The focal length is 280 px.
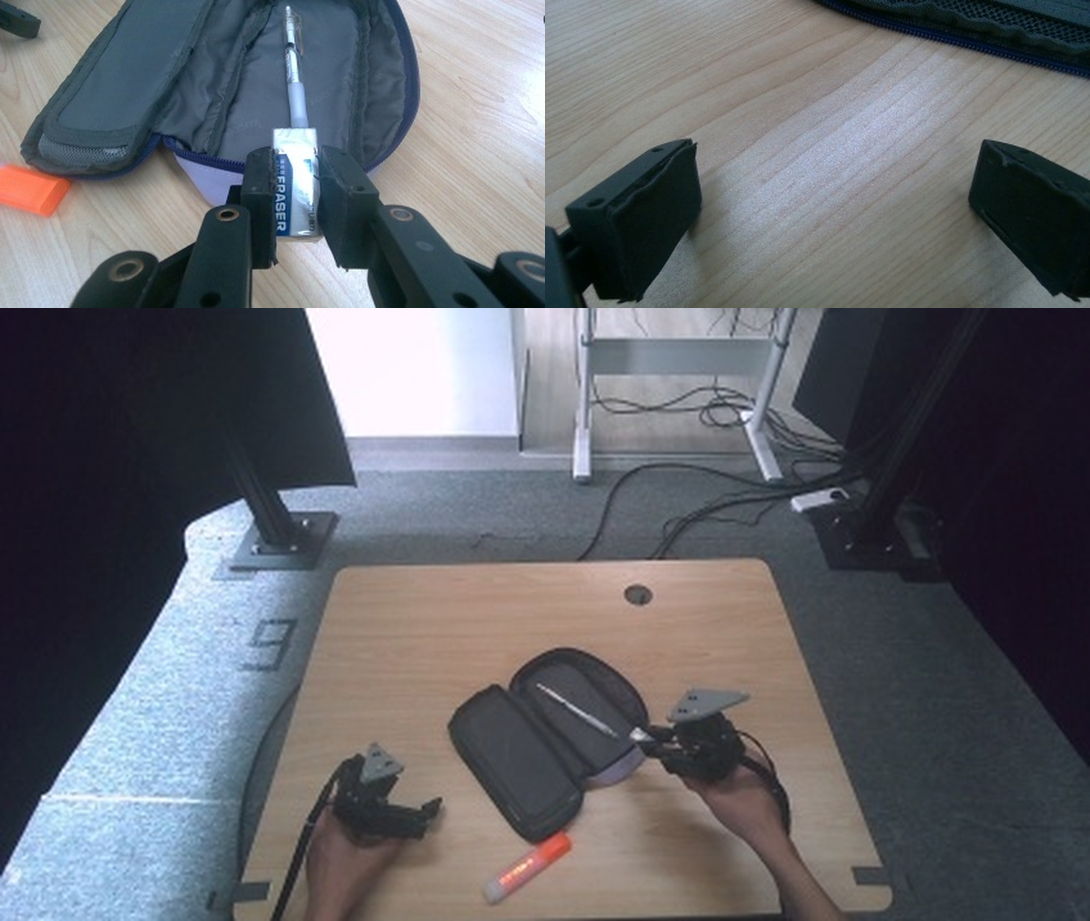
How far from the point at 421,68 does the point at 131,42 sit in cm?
23.4

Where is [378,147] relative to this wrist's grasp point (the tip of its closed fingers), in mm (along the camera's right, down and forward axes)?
(56, -11, 56)

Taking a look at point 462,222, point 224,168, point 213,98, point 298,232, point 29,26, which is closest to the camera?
point 298,232

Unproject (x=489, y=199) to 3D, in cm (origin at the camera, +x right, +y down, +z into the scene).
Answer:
(13.7, 2.9, 17.5)

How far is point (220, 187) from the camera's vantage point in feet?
0.516

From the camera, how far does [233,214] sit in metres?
0.071

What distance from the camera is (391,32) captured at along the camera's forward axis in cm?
20.9

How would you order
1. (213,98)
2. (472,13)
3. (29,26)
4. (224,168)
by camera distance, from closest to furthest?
(224,168) → (213,98) → (29,26) → (472,13)

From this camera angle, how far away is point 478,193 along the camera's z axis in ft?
0.583

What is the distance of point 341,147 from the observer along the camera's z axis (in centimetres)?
18.0

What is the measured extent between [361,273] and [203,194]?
0.102m

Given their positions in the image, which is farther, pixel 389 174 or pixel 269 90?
pixel 269 90

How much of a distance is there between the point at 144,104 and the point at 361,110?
142mm

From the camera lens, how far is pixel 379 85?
0.200 m

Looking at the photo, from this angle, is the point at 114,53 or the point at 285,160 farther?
the point at 114,53

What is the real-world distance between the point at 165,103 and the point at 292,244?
11.9 cm

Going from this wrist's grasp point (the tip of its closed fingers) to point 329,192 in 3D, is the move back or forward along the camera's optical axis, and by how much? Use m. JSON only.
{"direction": "back", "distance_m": 0.030}

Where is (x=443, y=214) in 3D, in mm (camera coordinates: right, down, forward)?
(105, 38, 171)

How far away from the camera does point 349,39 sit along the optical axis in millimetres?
225

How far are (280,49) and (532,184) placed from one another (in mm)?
200

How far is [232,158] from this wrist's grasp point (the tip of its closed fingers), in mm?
77

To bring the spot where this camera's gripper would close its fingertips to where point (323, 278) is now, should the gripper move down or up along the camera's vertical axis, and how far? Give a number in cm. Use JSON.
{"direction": "down", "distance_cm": 6.3}

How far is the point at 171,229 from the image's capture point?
169mm

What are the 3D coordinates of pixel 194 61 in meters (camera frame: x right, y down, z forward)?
(-0.056, -0.067, 0.203)

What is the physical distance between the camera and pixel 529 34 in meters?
0.250

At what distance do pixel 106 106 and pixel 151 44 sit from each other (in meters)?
0.059

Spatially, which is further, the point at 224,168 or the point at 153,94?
the point at 153,94
